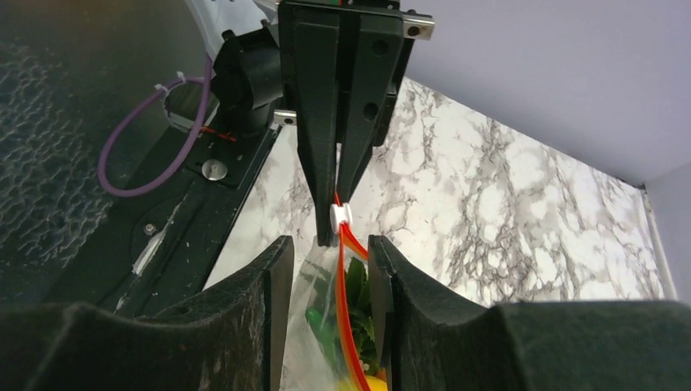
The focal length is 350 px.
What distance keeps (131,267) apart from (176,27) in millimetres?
366

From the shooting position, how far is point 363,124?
18.7 cm

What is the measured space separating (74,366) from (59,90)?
529mm

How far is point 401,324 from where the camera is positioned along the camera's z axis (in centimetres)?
7.5

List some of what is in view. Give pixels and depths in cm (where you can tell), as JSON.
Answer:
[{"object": "zipper", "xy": [346, 326]}, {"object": "slider", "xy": [337, 215], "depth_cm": 19.4}]

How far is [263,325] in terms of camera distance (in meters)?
0.089

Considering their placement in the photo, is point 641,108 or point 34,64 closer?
point 34,64

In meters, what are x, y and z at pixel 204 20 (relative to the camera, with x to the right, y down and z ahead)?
(-0.145, -0.179, 0.354)

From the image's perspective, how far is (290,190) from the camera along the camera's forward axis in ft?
1.523

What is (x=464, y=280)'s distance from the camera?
1.594ft

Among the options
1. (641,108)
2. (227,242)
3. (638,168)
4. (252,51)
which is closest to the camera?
(252,51)

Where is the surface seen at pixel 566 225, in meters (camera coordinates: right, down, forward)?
(0.375, 0.047, 0.602)

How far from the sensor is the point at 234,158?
0.453 m

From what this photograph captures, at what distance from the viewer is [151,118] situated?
443 millimetres

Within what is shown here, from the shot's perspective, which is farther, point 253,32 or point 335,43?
point 253,32

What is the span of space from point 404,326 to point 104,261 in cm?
38.7

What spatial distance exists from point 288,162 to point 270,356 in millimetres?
401

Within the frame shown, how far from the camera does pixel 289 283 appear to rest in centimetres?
13.3
